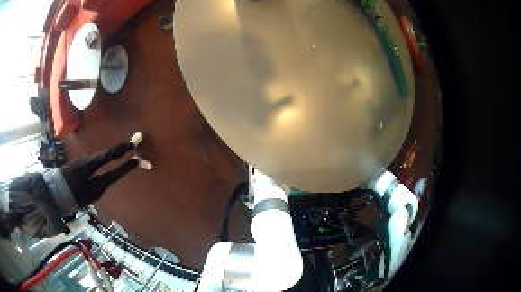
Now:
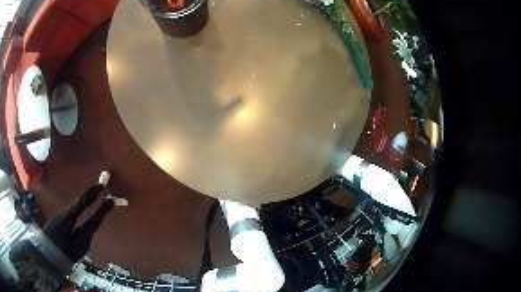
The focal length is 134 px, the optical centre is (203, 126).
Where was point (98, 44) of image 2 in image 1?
[157, 13]
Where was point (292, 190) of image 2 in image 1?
[329, 184]
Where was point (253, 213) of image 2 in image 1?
[283, 195]
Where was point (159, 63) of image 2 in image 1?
[227, 18]
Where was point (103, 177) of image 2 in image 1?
[136, 137]
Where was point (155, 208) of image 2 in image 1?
[176, 180]
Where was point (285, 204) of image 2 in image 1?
[312, 204]
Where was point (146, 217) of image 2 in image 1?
[164, 186]
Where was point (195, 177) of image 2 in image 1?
[237, 137]
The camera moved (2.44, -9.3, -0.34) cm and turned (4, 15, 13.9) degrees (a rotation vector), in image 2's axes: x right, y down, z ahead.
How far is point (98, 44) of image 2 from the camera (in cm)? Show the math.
Match in image 1: (157, 13)
Lens distortion: too large to triangulate
Estimated depth ≈ 95.4 cm
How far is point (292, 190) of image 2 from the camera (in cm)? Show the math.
Match in image 1: (329, 184)
Lens distortion: too large to triangulate
Estimated depth ≈ 33.6 cm
